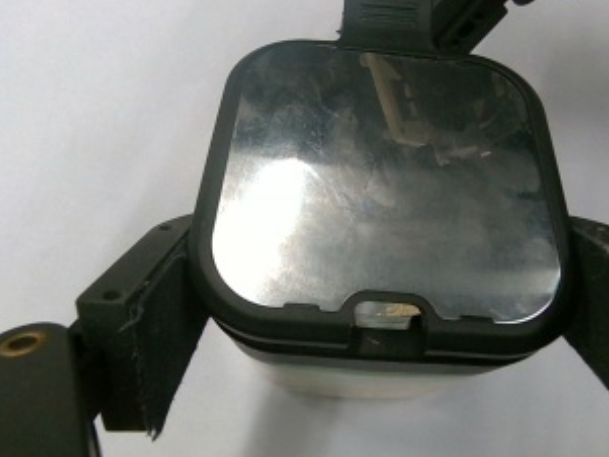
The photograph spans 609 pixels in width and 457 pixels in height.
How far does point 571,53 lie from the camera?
0.222 metres

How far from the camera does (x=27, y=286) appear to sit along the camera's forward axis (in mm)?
175

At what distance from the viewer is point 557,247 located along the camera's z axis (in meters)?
0.073

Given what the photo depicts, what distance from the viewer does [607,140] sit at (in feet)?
0.647

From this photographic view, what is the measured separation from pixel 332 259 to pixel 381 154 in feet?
0.071

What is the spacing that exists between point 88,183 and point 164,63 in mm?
73

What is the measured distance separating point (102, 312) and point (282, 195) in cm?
3.3

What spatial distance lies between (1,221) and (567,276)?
0.675ft

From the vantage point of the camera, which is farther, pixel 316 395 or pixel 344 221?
pixel 316 395

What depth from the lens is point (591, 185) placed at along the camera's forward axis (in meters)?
0.187

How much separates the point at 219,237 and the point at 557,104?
0.203m

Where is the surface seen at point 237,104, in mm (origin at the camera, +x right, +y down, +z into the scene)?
(-12, -24, 84)

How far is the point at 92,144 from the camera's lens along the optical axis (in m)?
0.204

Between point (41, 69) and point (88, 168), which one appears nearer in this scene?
point (88, 168)

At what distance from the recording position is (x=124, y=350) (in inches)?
2.62

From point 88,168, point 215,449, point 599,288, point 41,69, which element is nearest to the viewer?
point 599,288

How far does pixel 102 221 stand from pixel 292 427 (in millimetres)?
113

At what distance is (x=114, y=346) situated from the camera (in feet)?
0.218

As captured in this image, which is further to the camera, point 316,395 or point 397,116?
point 316,395

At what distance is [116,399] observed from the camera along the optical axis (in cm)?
6.9

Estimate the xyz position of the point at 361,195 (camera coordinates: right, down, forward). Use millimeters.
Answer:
(10, -6, 76)

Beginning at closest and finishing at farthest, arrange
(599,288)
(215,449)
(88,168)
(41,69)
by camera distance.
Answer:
1. (599,288)
2. (215,449)
3. (88,168)
4. (41,69)

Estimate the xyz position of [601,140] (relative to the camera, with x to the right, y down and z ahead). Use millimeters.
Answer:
(141, -42, 197)
